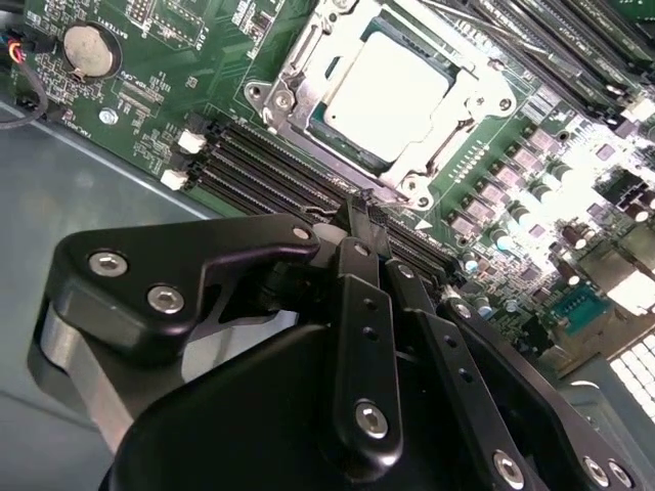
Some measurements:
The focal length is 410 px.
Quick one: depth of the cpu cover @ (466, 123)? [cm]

17.7 cm

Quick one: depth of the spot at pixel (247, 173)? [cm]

19.4 cm

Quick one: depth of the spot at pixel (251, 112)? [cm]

18.2 cm

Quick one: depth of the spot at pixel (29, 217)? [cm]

20.3 cm

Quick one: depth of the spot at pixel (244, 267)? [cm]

9.8 cm

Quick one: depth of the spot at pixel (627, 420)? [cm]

17.8 cm

